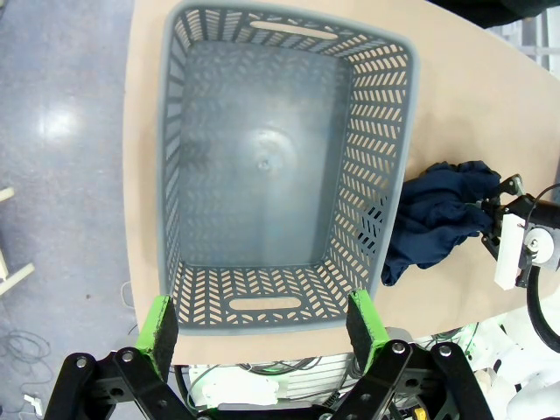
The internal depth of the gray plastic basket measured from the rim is 120 mm.
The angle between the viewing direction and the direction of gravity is 24°.
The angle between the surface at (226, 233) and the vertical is 89°.
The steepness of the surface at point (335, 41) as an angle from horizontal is 88°.
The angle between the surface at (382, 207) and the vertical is 1°.
